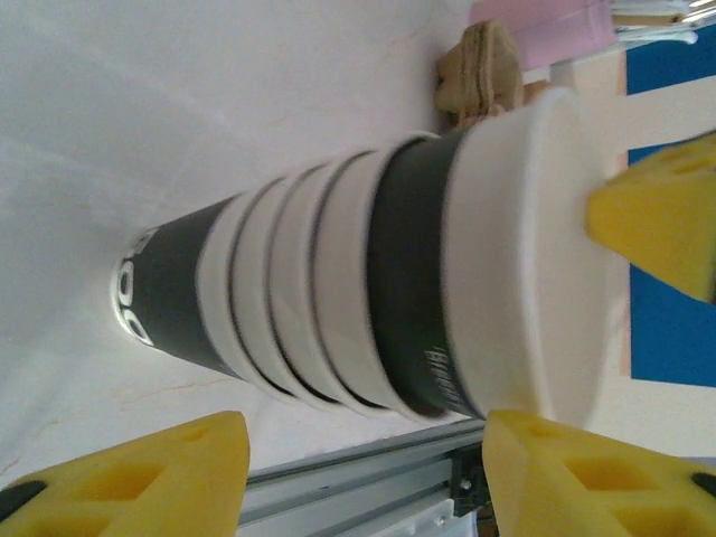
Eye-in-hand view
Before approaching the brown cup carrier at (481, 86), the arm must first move 11.4 cm to the right and 4.7 cm up.
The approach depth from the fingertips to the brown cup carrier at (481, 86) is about 38.8 cm.
